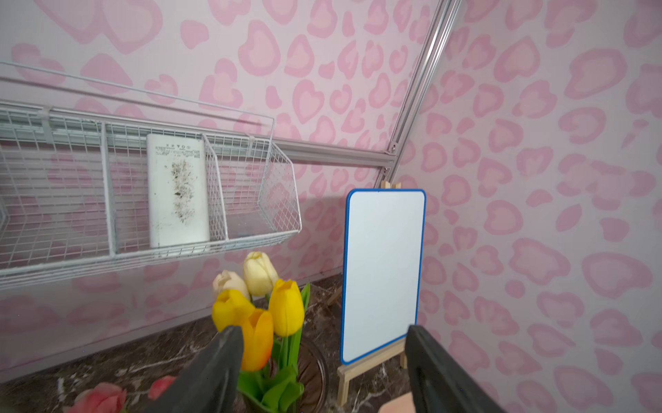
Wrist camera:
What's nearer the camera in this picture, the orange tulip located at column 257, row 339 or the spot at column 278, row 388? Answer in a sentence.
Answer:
Depth-wise, of the orange tulip located at column 257, row 339 and the spot at column 278, row 388, the nearer is the orange tulip located at column 257, row 339.
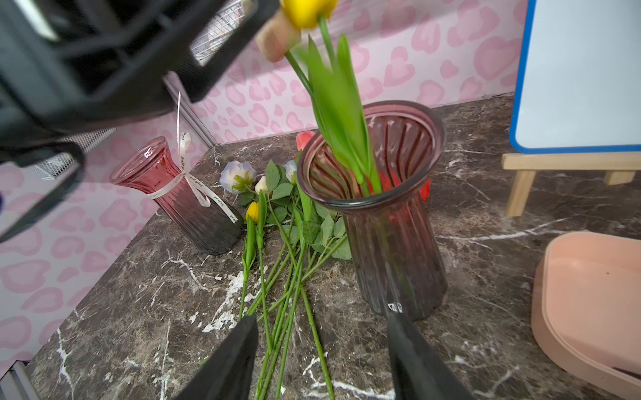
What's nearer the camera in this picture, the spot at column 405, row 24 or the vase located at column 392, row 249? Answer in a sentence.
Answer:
Depth-wise, of the spot at column 405, row 24 and the vase located at column 392, row 249, the nearer is the vase located at column 392, row 249.
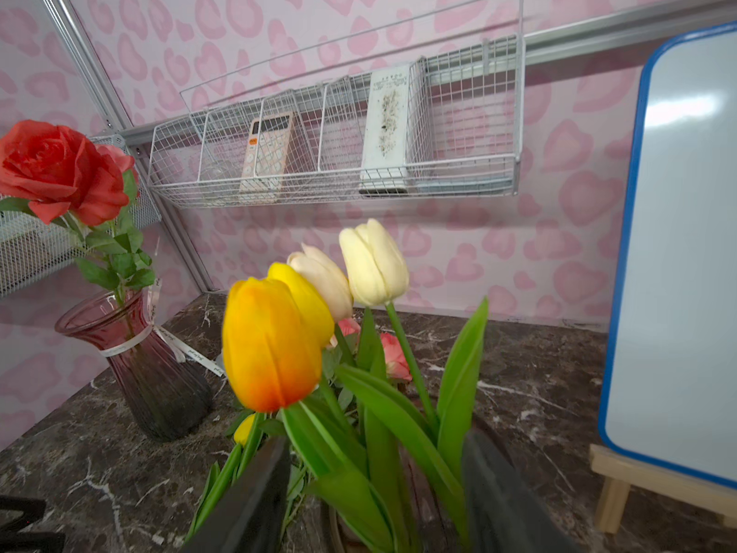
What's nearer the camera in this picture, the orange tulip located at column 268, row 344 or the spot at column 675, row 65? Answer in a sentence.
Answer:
Depth-wise, of the orange tulip located at column 268, row 344 and the spot at column 675, row 65, the nearer is the orange tulip located at column 268, row 344.
